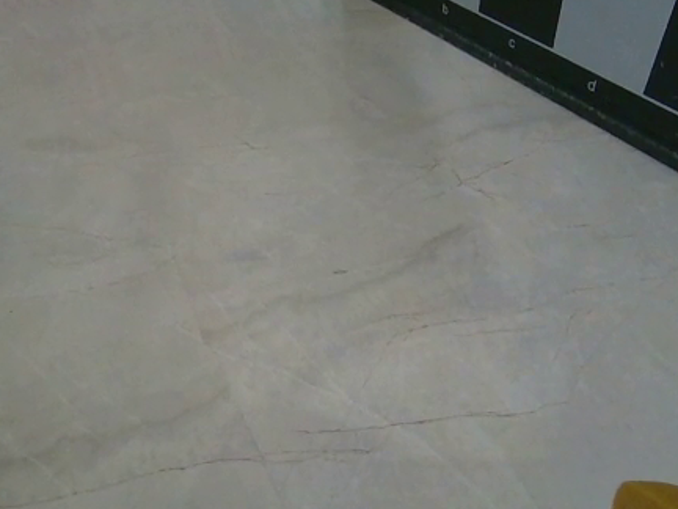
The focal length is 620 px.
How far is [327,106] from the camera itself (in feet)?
0.897

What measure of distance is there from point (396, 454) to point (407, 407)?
15 mm

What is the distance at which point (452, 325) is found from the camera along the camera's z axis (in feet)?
0.635

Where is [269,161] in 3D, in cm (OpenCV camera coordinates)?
(-2.9, -3.8, 25.2)

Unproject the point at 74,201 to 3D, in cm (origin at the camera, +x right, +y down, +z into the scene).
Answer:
(-10.8, -2.1, 24.4)

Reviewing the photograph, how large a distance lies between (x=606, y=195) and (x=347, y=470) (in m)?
0.136

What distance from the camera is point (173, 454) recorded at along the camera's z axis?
17.0 centimetres

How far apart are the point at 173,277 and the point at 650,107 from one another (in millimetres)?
180

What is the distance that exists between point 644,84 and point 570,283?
0.081 metres

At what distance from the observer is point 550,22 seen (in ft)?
0.814

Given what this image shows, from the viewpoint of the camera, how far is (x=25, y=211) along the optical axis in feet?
0.795

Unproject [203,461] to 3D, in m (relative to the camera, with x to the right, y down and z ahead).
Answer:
(-0.038, 0.058, 0.168)

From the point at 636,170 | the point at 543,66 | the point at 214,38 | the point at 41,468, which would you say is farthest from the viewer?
the point at 214,38

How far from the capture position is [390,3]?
0.319 metres

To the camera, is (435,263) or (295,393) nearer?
(295,393)

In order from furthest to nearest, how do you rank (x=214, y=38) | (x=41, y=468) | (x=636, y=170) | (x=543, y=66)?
1. (x=214, y=38)
2. (x=543, y=66)
3. (x=636, y=170)
4. (x=41, y=468)

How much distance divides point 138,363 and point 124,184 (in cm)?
8.9

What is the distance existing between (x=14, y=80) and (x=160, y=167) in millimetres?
120

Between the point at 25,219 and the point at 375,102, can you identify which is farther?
the point at 375,102

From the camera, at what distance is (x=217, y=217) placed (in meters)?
0.232

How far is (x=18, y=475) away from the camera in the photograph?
16.8cm

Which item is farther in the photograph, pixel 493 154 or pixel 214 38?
pixel 214 38

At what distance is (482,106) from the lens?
265mm
